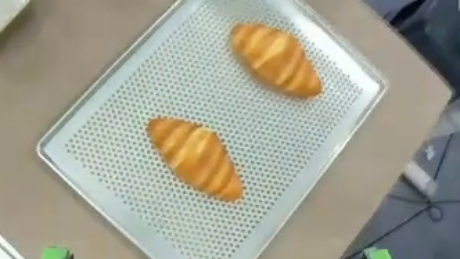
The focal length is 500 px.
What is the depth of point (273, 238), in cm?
64.7
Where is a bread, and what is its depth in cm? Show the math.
Location: (194, 153)
Edges: (172, 119), (225, 200)
Size in pixels = √((225 - 172)² + (200 - 119)²) = 97 px
Physical size ≈ 12.1 cm
Depth = focal length × physical size / size in pixels = 500 × 12.1 / 97 = 62.4 cm
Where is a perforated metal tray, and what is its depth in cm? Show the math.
Location: (182, 71)
Edges: (120, 230), (319, 18)
Size in pixels = √((319 - 120)² + (230 - 18)²) = 291 px
Physical size ≈ 41.0 cm
Depth = focal length × physical size / size in pixels = 500 × 41.0 / 291 = 70.4 cm
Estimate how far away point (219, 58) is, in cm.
68.3
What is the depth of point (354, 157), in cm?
69.0
